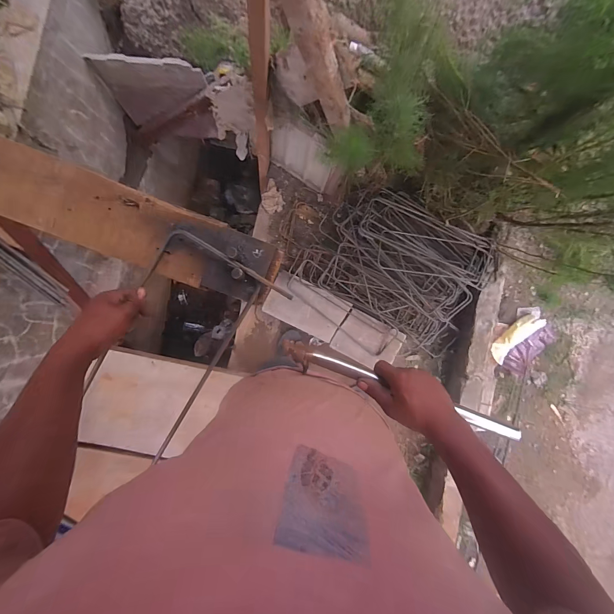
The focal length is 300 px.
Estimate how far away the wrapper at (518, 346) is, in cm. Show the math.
Edges: (545, 319), (500, 366)
Actual span ≈ 29.1 cm
Apparent span = √((545 - 500)² + (366 - 319)²) = 65 px
Depth = focal length · actual span / apparent span = 300 · 29.1 / 65 = 134.3 cm
